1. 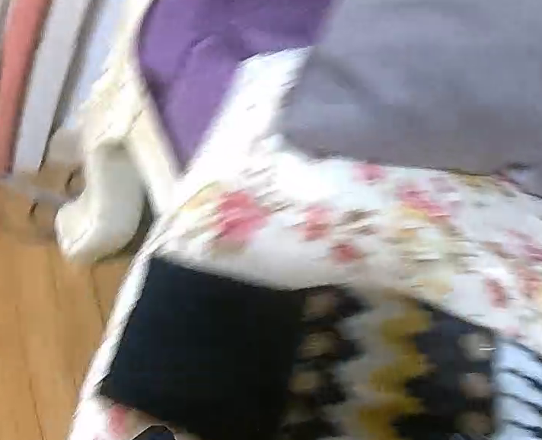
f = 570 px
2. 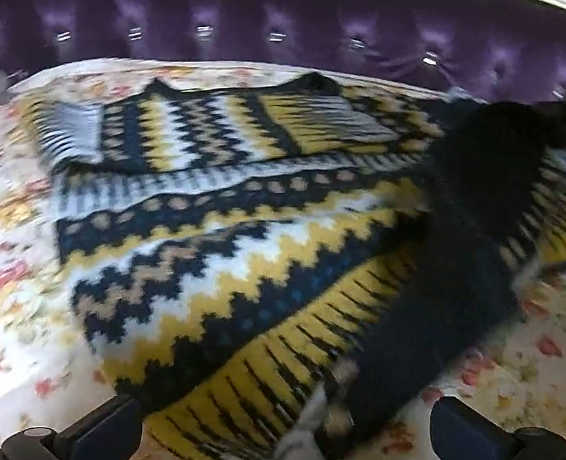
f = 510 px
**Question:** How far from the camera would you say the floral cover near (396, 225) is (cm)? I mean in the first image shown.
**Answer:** 23cm

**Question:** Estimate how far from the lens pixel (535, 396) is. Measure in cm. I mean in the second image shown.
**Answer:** 21cm

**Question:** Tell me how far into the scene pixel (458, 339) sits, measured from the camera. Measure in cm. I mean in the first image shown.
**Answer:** 21cm

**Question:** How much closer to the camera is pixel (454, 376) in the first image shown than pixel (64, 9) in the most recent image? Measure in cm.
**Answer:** 37cm

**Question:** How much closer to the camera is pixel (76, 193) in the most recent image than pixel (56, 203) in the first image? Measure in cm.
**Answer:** 31cm

